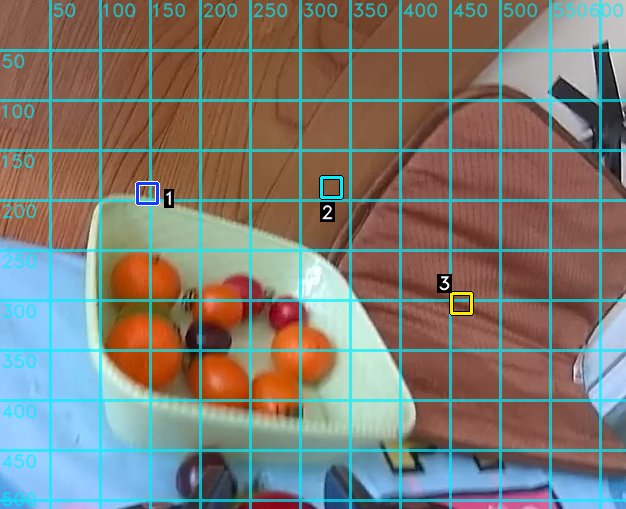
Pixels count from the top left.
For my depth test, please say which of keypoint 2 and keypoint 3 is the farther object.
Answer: keypoint 3
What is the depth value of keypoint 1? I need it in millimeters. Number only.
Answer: 377
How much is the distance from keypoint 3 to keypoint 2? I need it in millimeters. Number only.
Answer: 172
